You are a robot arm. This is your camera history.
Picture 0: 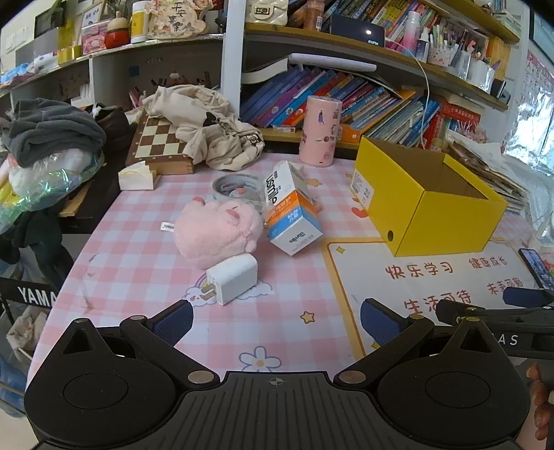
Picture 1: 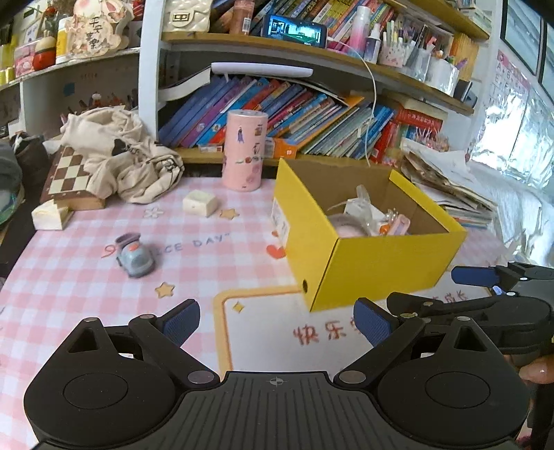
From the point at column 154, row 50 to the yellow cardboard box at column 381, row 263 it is 0.547 metres.
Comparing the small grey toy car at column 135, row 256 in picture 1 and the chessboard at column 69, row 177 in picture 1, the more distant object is the chessboard.
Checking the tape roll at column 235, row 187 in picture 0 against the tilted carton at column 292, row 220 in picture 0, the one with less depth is the tilted carton.
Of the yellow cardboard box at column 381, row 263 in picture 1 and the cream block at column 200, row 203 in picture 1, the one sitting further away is the cream block.
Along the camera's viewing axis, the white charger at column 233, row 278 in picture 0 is 0.261 metres out.
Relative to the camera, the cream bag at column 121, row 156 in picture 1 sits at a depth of 0.402 metres.
